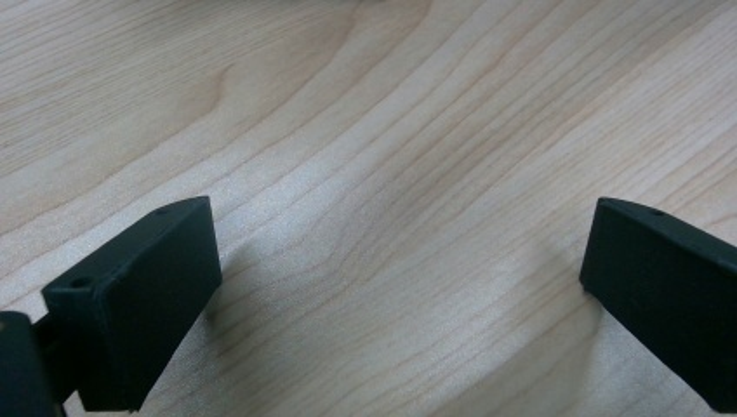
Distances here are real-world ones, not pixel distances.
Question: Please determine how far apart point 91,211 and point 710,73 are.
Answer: 0.236 meters

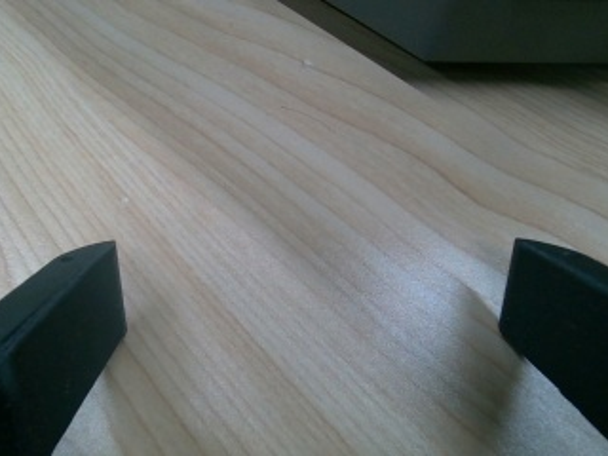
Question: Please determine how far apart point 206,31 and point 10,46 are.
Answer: 0.077 meters

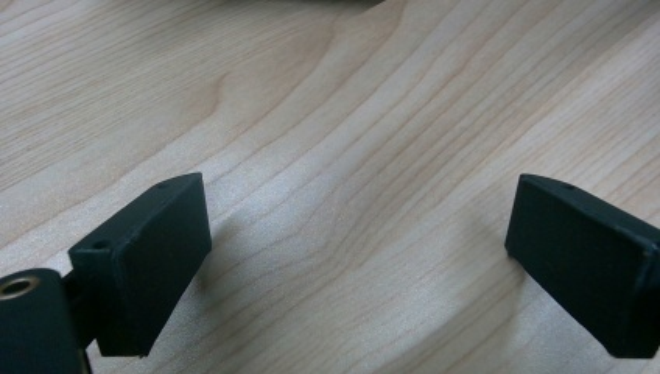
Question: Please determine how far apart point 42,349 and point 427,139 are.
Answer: 0.128 meters

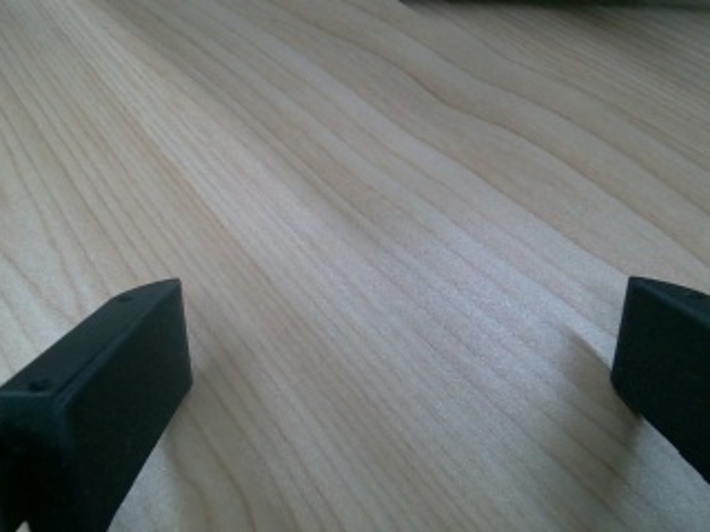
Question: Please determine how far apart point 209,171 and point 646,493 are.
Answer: 0.133 meters

